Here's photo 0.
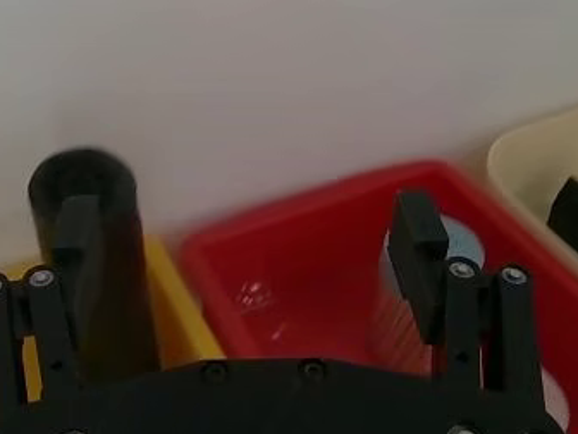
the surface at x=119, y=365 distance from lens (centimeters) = 30.6
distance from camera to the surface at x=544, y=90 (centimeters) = 46.7
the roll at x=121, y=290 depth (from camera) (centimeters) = 27.4
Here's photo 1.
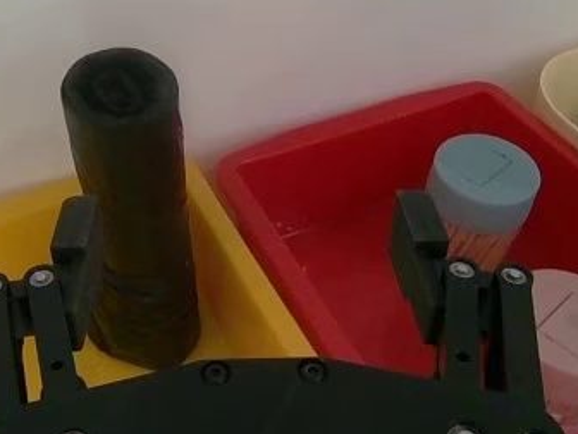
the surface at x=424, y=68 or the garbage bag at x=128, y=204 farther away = surface at x=424, y=68
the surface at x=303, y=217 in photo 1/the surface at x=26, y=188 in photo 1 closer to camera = surface at x=26, y=188 in photo 1
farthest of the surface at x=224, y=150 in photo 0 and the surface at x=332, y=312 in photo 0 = surface at x=332, y=312 in photo 0
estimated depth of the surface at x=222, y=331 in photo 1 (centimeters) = 35.6
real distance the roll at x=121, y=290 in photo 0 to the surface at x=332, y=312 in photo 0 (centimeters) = 18.5
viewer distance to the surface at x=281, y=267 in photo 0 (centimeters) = 42.0
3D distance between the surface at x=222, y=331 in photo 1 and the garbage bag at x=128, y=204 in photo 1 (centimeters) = 12.5
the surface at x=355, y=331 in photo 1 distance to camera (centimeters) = 37.1
